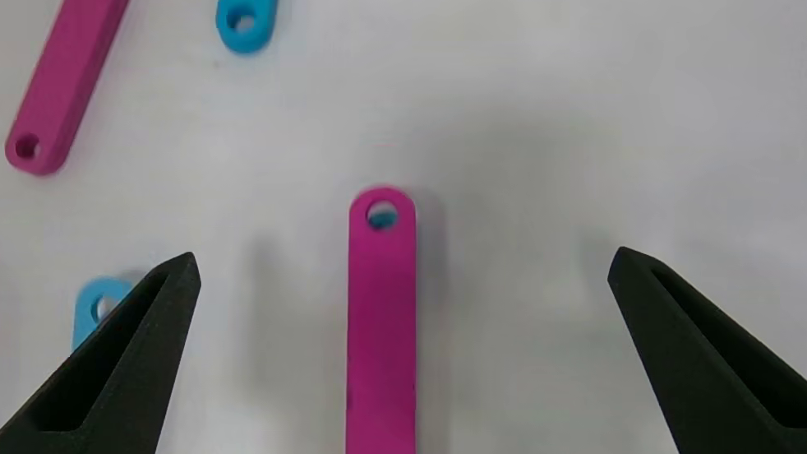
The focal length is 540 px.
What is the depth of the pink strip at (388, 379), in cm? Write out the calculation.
Physical size ≈ 2.0 cm
Opposite edges: (347, 379), (416, 380)
Size in the image = √((416 - 347)² + (380 - 379)²) = 69 px
Depth = focal length × physical size / size in the image = 540 × 2.0 / 69 = 15.7 cm
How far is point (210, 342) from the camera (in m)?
0.168
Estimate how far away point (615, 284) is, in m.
0.125
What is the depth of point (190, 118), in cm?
18.0
